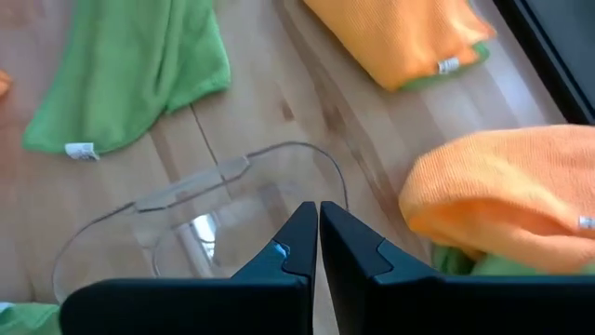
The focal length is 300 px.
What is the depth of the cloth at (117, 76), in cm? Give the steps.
Actual span ≈ 15.8 cm
Edge pixels: (57, 76), (230, 76)
Span in pixels = 230 − 57 = 173 px
Depth = focal length × actual span / span in pixels = 300 × 15.8 / 173 = 27.4 cm
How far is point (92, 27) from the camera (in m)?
0.277
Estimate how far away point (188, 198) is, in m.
0.274
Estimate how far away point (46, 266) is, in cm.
25.3
